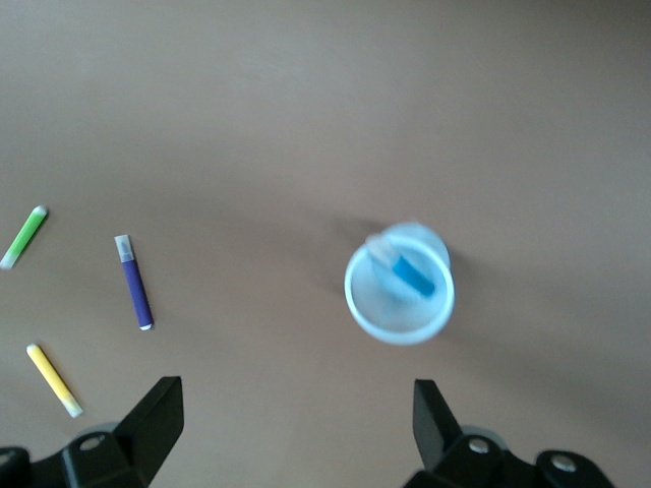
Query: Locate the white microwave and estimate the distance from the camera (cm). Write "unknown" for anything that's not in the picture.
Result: unknown
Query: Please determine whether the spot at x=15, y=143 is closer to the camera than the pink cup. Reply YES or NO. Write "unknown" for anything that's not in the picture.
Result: unknown
